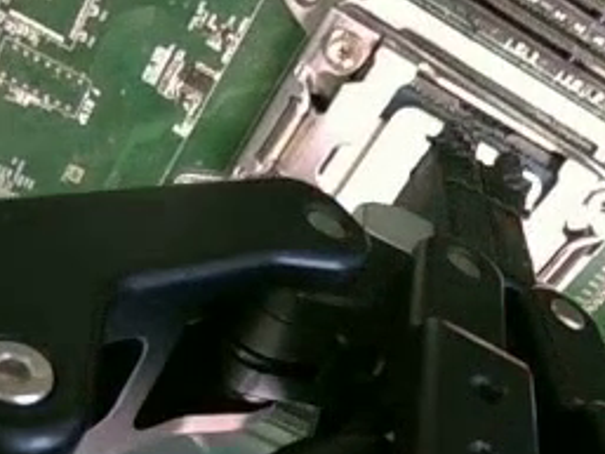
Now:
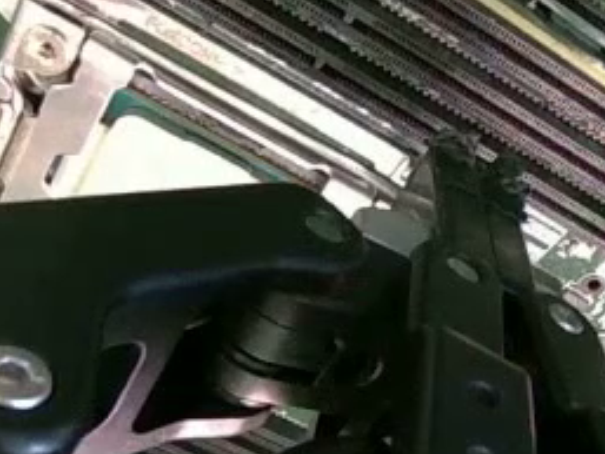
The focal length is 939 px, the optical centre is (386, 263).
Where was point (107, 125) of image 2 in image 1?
[384, 119]
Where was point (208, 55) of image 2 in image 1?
[473, 56]
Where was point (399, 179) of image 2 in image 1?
out of view
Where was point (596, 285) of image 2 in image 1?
out of view
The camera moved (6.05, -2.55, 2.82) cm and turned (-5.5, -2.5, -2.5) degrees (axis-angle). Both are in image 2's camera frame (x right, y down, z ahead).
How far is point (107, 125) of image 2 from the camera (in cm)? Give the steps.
Same point in image 1: (384, 119)
Lens distortion: small
With the camera's turn undone = (384, 119) rotated by (5.5, 2.5, 2.5) degrees = (434, 26)
Parallax in x = 434 - 107 = 327 px
Pixels from centre = 434 - 386 = 48 px
Depth = (focal length · move right - pixels from centre · move ahead) / parallax = (939 · 6.05 - 48 · 2.82) / 327 = (5680.95 - 135.36) / 327 = 5545.59 / 327 = 17.0 cm
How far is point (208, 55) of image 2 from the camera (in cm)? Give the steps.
Same point in image 1: (473, 56)
Lens distortion: small
With the camera's turn undone = (473, 56) rotated by (5.5, 2.5, 2.5) degrees = (529, -37)
Parallax in x = 529 - 208 = 321 px
Pixels from centre = 529 - 386 = 143 px
Depth = (focal length · move right - pixels from centre · move ahead) / parallax = (939 · 6.05 - 143 · 2.82) / 321 = (5680.95 - 403.26) / 321 = 5277.69 / 321 = 16.4 cm
